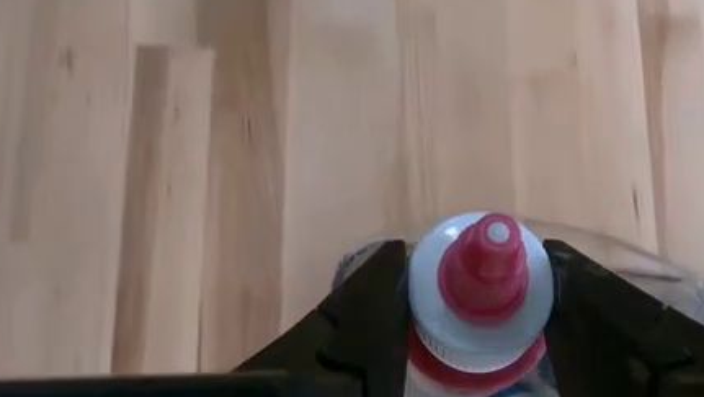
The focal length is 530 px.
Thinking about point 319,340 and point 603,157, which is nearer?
point 319,340

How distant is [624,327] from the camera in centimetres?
6.5

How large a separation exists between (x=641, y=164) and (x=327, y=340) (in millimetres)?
302

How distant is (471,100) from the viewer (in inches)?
12.36

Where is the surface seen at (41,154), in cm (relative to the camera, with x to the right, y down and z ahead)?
(-17.0, -2.5, 31.9)

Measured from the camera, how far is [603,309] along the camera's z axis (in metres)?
0.071

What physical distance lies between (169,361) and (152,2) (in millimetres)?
206

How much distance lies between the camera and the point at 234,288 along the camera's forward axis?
1.006 ft

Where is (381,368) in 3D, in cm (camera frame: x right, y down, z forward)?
(0.4, 2.3, 7.2)

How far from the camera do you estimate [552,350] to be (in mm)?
89

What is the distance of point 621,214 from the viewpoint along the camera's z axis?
0.991 feet

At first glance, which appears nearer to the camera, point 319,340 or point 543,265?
point 319,340

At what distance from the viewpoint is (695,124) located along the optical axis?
12.07 inches

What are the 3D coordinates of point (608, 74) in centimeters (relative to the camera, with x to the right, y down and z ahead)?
(16.3, -7.9, 31.2)

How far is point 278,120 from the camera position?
1.039 ft

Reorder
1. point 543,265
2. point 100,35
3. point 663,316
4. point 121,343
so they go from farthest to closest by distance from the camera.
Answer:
point 100,35, point 121,343, point 543,265, point 663,316

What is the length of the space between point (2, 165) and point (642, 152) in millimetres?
371

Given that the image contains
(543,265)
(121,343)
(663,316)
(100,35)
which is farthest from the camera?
(100,35)

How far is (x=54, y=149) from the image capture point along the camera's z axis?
31.9 centimetres

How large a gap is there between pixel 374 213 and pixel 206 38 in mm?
144

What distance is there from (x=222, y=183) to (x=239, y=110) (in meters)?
0.044

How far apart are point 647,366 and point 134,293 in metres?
0.293
